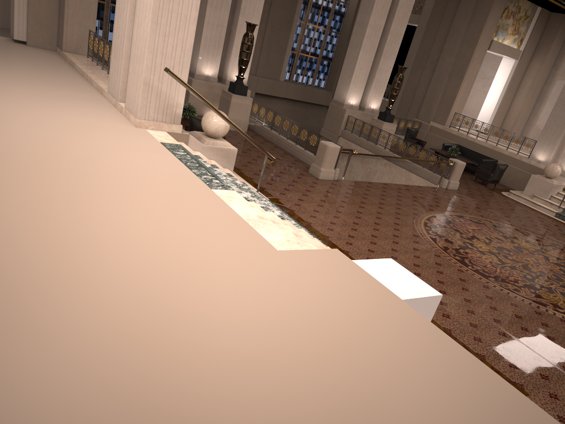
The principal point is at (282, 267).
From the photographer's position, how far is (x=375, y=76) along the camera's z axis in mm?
17507

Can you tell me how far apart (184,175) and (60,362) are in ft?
12.3

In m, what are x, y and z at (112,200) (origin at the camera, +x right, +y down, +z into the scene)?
(-1.67, -0.66, 4.78)

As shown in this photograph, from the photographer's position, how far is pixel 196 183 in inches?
231

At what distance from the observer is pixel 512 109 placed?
22.2m

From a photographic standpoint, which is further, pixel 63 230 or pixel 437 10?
pixel 437 10

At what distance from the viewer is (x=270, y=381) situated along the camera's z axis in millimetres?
2948

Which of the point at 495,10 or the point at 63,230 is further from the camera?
the point at 495,10

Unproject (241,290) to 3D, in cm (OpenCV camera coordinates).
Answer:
(-33, 18, 385)

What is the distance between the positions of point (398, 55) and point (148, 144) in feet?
78.5

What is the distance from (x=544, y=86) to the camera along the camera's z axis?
21778mm

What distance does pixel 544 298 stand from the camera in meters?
8.24

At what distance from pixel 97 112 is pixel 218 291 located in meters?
5.30

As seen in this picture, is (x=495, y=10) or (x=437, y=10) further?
(x=437, y=10)

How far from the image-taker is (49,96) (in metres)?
7.81

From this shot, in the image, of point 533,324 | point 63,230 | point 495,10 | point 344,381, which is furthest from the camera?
point 495,10

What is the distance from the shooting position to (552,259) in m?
10.5

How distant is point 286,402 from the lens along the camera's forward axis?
2.82m

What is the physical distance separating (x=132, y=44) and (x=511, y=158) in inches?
562

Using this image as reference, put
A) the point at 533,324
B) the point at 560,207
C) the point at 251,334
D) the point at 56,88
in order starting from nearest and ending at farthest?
the point at 251,334 < the point at 533,324 < the point at 56,88 < the point at 560,207

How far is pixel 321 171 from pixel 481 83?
17.2m

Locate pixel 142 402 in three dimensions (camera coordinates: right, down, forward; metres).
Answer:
(-0.73, 0.70, 2.54)

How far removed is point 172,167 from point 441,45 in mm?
17355
